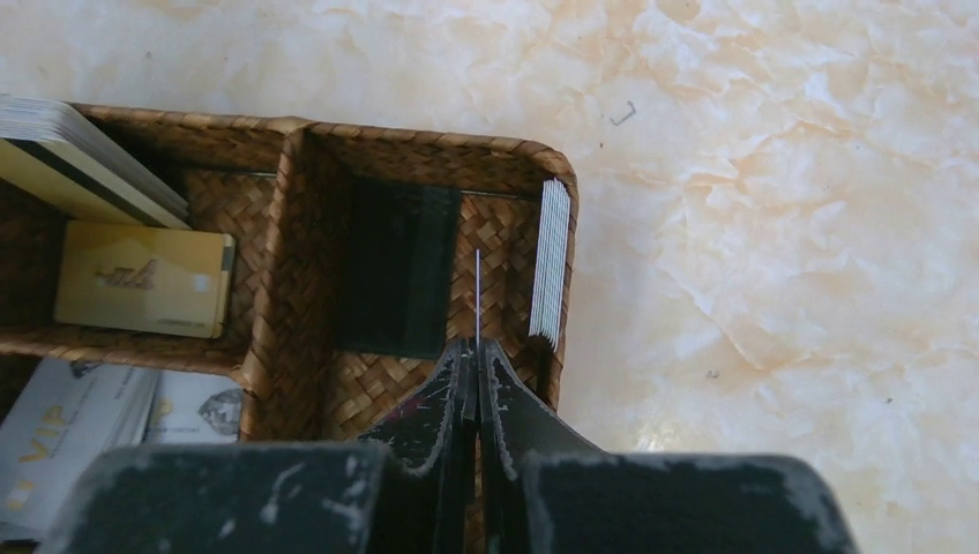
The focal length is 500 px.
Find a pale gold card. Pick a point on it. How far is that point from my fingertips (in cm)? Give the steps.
Where the fingertips would meet: pixel (476, 349), depth: about 14.9 cm
Pale gold card: pixel (144, 282), depth: about 25.5 cm
Ahead = object depth - fingertip depth = 25.5 - 14.9 = 10.6 cm
Right of the fingertips: about -17.4 cm
Down from the fingertips: about -2.0 cm
Distance = sqrt(ahead^2 + right^2 + down^2) = sqrt(10.6^2 + (-17.4)^2 + (-2.0)^2) = 20.5 cm
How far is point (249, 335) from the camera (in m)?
0.256
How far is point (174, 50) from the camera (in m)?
0.274
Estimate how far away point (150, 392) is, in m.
0.246
